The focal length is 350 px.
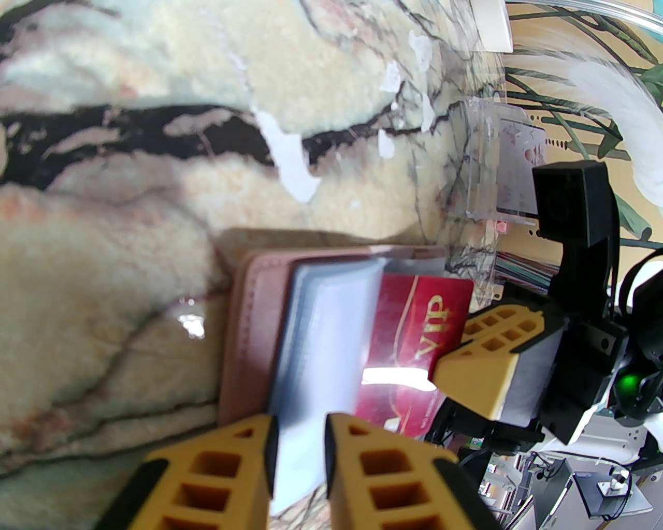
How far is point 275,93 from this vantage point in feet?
0.26

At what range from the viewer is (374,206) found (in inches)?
5.03

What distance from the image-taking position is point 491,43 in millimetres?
289

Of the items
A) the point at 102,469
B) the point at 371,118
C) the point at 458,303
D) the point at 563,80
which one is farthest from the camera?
the point at 563,80

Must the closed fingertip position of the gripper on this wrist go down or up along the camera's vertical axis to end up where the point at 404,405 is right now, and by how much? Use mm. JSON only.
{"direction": "down", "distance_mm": 23}

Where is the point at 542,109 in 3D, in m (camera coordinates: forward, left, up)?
(0.510, -0.489, 0.292)

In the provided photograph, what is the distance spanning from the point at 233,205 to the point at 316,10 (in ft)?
0.21

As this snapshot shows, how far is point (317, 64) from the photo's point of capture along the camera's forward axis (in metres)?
0.09

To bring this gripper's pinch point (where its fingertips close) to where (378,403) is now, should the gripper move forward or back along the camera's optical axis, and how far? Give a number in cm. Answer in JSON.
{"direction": "forward", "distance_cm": 4.3}

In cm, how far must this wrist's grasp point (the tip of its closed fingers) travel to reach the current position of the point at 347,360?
3.1

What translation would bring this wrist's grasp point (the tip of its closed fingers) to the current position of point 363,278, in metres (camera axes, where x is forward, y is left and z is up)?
(0.018, -0.025, 0.038)

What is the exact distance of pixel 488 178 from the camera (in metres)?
0.28

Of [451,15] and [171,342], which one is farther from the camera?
[451,15]

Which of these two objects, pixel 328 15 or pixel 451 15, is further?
pixel 451 15

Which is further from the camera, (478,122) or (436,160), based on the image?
(478,122)

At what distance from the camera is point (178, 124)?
0.199ft

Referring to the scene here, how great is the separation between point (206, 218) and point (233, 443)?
52 mm

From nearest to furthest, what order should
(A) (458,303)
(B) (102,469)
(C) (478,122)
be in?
1. (B) (102,469)
2. (A) (458,303)
3. (C) (478,122)

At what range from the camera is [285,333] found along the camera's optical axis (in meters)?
0.09

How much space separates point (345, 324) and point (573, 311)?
0.442 feet

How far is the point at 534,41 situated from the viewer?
474 mm

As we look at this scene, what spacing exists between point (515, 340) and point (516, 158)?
0.22 m

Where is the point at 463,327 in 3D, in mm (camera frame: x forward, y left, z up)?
(142, -74, -33)

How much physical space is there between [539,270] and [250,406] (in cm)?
58.0

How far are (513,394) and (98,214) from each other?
168 millimetres

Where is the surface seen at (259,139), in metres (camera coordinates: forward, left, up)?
(0.078, 0.010, 0.027)

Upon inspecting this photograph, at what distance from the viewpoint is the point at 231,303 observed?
0.08 m
